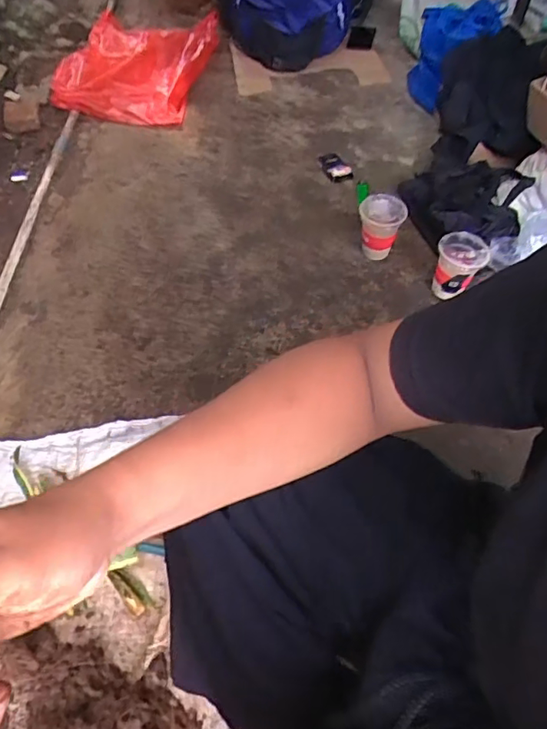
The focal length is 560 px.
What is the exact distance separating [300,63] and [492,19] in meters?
0.605

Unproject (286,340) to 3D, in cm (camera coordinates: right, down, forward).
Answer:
(2.5, -4.5, 103.4)

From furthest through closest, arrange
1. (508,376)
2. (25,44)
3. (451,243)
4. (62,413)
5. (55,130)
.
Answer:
(25,44), (55,130), (451,243), (62,413), (508,376)

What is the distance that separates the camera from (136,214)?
1.303 m

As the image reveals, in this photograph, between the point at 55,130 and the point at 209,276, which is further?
the point at 55,130

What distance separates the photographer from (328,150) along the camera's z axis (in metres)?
1.541

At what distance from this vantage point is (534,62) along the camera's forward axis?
53.65 inches

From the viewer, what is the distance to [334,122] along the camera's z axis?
1.631m

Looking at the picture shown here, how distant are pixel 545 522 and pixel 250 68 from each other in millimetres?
1812

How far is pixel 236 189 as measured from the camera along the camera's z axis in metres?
1.350

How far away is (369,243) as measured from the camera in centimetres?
118.0

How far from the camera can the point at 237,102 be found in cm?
167.1

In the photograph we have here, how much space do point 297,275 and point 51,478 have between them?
2.002ft

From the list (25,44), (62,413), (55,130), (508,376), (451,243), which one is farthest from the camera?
(25,44)

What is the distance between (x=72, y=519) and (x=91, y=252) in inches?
42.97

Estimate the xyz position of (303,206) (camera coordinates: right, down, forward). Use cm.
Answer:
(7.1, -36.8, 129.5)

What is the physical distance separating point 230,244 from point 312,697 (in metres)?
0.944

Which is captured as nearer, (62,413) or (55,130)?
(62,413)

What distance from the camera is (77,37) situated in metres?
1.769

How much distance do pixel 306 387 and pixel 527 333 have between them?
14.0 cm

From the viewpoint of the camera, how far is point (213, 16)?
1843 mm

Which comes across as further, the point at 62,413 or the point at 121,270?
the point at 121,270

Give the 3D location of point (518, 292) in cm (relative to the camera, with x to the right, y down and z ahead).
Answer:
(14.8, -4.3, 33.6)
